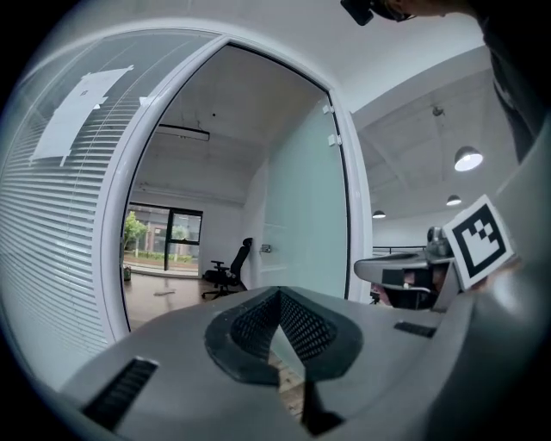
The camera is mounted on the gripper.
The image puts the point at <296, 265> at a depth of 0.93m.
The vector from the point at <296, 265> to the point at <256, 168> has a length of 2.69m.
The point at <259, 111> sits 2.05m from the camera.
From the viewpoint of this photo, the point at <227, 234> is 3.48m away.
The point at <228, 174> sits 3.49m from the camera.
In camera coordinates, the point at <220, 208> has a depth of 3.49m.
